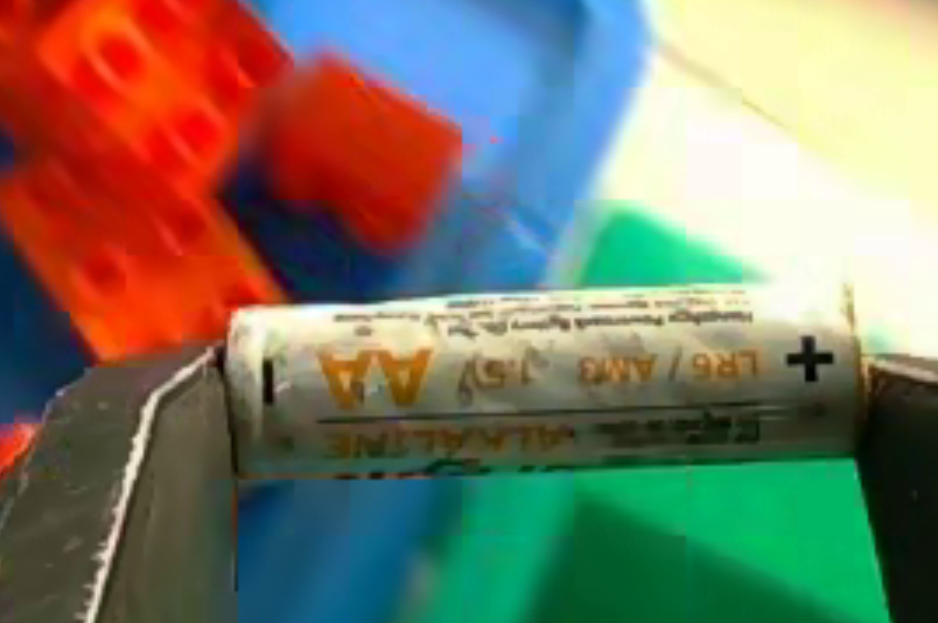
(1) How wide do my fingers need to spread to hold the battery (m)? Tell me briefly.
Solution: My estimate is 0.014 m.
(2) the depth at the battery (m)? Tell me briefly.
Solution: The depth is 0.105 m.
(3) How much does the battery measure along its longest side (m)? Tell me briefly.
Solution: Around 0.048 m, longest side.
